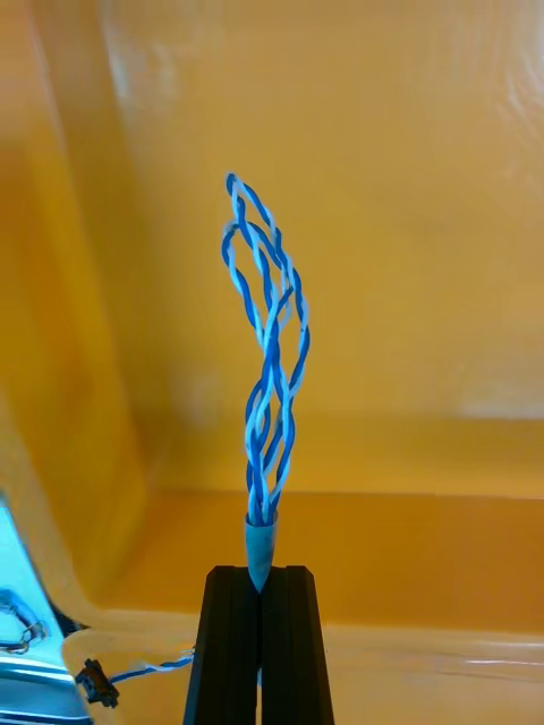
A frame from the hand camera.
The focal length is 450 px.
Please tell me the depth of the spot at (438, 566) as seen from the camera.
19.0 cm

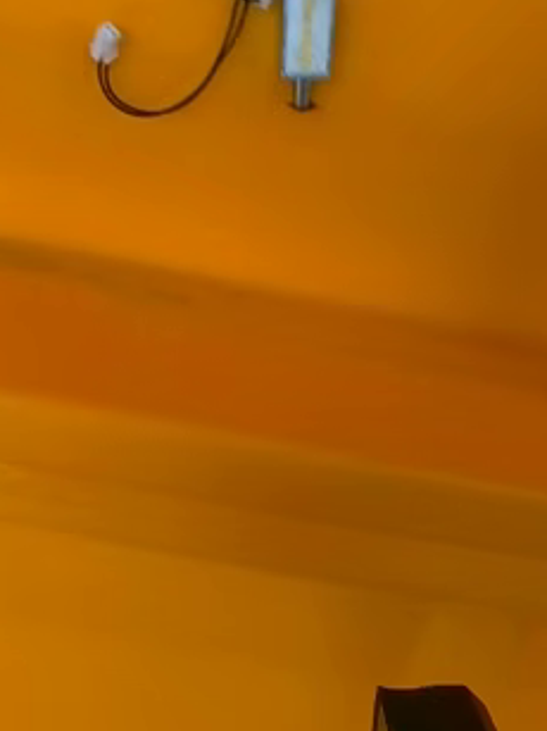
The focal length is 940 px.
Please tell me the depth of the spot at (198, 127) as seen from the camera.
21.7 cm

